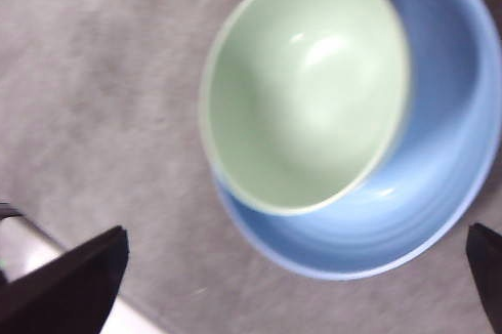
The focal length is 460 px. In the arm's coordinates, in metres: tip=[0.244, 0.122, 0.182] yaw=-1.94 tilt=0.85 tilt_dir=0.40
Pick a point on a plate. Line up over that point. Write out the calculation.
Plate: at (453, 141)
Where the gripper would land: (480, 233)
Gap right in the picture ~ -0.010 m
Gap up in the picture ~ 0.050 m
Picture right, in the arm's axes = (cos(yaw), sin(yaw)) = (cos(-1.94), sin(-1.94)) = (-0.361, -0.933)
Picture up, in the arm's axes = (-sin(yaw), cos(yaw)) = (0.933, -0.361)
Move = gap right * picture right + gap up * picture up = -0.010 * (-0.361, -0.933) + 0.050 * (0.933, -0.361) = (0.050, -0.009) m
Goal = tip + move = (0.244, 0.122) + (0.050, -0.009) = (0.294, 0.113) m
Distance to move = sqrt(0.050**2 + (-0.009)**2) = 0.051 m
Already lined up (within 0.02 m)? 0.051 >= 0.02, so no
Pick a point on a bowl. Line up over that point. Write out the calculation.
Bowl: at (304, 89)
Where the gripper would land: (480, 233)
Gap right in the picture ~ -0.104 m
Gap up in the picture ~ 0.093 m
Picture right, in the arm's axes = (cos(yaw), sin(yaw)) = (cos(-1.94), sin(-1.94)) = (-0.361, -0.933)
Picture up, in the arm's axes = (-sin(yaw), cos(yaw)) = (0.933, -0.361)
Move = gap right * picture right + gap up * picture up = -0.104 * (-0.361, -0.933) + 0.093 * (0.933, -0.361) = (0.124, 0.063) m
Goal = tip + move = (0.244, 0.122) + (0.124, 0.063) = (0.368, 0.185) m
Distance to move = sqrt(0.124**2 + 0.063**2) = 0.139 m
Already lined up (within 0.02 m)? 0.139 >= 0.02, so no
